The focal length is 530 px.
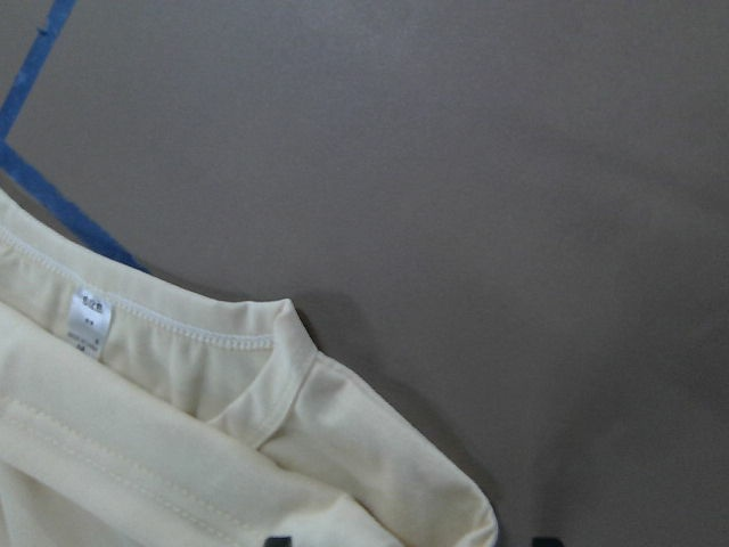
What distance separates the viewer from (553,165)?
155 mm

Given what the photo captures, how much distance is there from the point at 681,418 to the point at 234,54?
185mm

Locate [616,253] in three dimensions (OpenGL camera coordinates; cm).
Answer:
(7.1, 0.5, -15.0)

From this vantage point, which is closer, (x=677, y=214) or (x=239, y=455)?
(x=677, y=214)

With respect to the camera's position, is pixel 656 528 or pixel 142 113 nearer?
pixel 656 528

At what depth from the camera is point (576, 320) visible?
0.15 meters

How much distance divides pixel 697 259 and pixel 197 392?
0.16m

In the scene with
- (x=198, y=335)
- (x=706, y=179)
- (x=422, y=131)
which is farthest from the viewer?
(x=198, y=335)

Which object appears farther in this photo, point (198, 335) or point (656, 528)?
point (198, 335)

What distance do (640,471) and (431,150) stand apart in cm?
11.1

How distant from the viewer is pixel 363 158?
174 millimetres

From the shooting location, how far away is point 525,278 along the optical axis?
157mm

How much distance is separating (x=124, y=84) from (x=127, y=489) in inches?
5.92

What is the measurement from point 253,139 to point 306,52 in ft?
0.11

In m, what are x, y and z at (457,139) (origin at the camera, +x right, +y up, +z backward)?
(0.028, 0.041, -0.164)

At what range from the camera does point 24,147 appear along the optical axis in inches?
8.64

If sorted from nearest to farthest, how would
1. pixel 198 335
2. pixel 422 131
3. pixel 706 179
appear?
pixel 706 179, pixel 422 131, pixel 198 335

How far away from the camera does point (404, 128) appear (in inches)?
6.67

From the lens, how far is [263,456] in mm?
176

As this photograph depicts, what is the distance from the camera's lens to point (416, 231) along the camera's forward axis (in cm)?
16.8

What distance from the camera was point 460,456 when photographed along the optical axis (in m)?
0.16

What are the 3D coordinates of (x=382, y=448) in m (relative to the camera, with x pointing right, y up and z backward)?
(0.005, -0.055, -0.164)

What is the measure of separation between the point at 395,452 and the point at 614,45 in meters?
0.14
